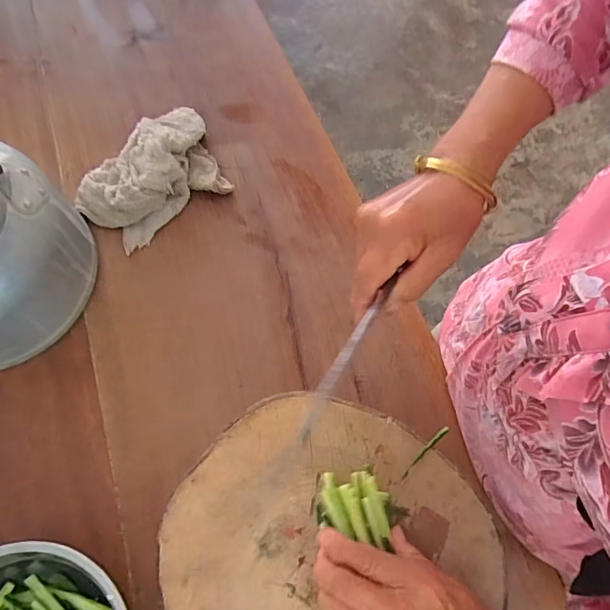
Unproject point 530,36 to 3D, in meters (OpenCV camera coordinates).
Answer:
(0.142, -0.169, 0.290)

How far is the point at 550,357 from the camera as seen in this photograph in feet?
0.850

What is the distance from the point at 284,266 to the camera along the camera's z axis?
56.7 centimetres

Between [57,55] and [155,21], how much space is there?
15.9 centimetres

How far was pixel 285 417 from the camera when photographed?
0.403 metres

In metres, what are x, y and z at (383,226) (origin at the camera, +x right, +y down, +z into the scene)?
(0.049, -0.049, 0.287)

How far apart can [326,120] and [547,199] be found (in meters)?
0.737

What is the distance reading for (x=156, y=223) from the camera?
22.82 inches

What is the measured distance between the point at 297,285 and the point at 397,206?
0.278 meters

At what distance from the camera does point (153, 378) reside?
1.679 ft

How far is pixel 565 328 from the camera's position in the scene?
0.806 feet

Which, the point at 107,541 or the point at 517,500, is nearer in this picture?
the point at 517,500

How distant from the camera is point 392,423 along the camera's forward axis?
402 mm

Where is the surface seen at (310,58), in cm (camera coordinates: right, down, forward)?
(1.8, -86.4, 161.2)

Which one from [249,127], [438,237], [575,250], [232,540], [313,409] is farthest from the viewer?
[249,127]

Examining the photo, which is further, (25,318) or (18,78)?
(18,78)

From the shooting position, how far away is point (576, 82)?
0.961 ft

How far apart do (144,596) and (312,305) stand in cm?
33.3

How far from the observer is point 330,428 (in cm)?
40.1

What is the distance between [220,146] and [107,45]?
273 millimetres

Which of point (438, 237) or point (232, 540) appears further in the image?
point (232, 540)

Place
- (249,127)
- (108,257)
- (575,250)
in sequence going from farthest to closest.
1. (249,127)
2. (108,257)
3. (575,250)

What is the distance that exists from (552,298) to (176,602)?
0.340 m
